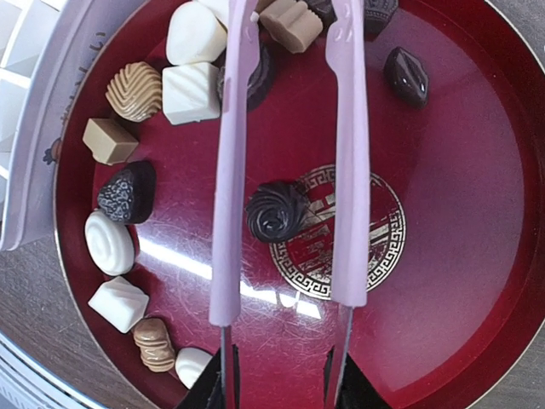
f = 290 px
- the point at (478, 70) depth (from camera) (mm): 127
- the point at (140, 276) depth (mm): 150
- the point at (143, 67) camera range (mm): 120
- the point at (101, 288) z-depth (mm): 129
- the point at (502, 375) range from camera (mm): 123
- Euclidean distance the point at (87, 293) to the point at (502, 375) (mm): 262
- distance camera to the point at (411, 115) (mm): 133
